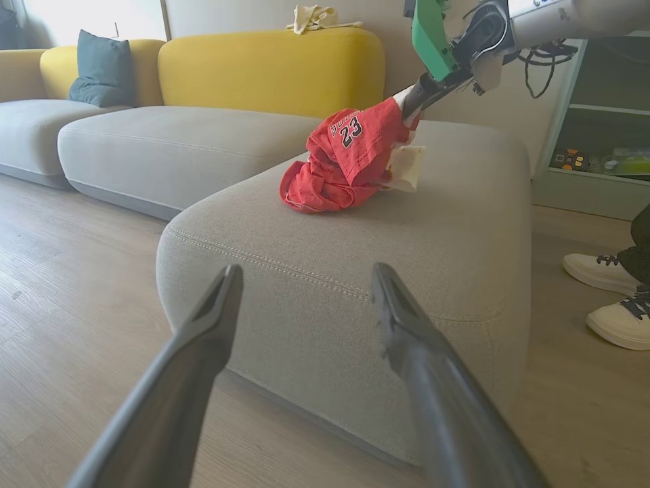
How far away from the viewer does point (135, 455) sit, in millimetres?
about 56 mm
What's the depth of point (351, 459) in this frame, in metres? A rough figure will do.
about 0.55 m
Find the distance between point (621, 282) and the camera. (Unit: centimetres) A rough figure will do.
about 92 cm
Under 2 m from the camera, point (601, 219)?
yes
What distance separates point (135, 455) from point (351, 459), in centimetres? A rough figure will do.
about 60 cm
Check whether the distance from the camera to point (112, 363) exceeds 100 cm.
no
